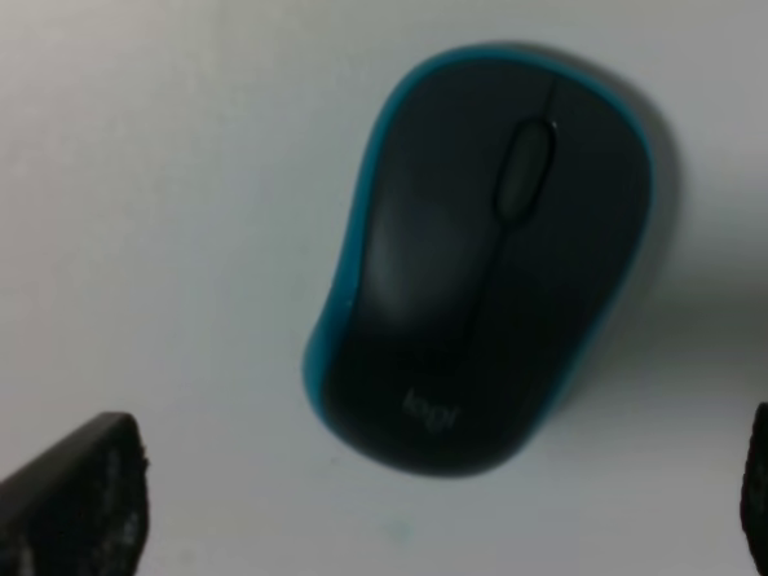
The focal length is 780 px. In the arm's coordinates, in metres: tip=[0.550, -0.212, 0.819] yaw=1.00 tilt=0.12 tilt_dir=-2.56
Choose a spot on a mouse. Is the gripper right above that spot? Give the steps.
Mouse: pixel (501, 207)
Going straight down, the gripper lands at: (453, 364)
Error right in the image ≈ 0.009 m
Error up in the image ≈ 0.030 m
Image right, in the arm's axes = (cos(yaw), sin(yaw)) = (cos(1.00), sin(1.00)) = (0.540, 0.841)
Image up, in the arm's axes = (-sin(yaw), cos(yaw)) = (-0.841, 0.540)
Move = error right · image right + error up · image up = 0.009 · (0.540, 0.841) + 0.030 · (-0.841, 0.540) = (-0.020, 0.024) m
New position = tip + move = (0.550, -0.212) + (-0.020, 0.024) = (0.530, -0.188) m
Distance to move = √((-0.020)² + 0.024²) = 0.031 m
Lined up (within 0.02 m)? 0.031 ≥ 0.02, so no
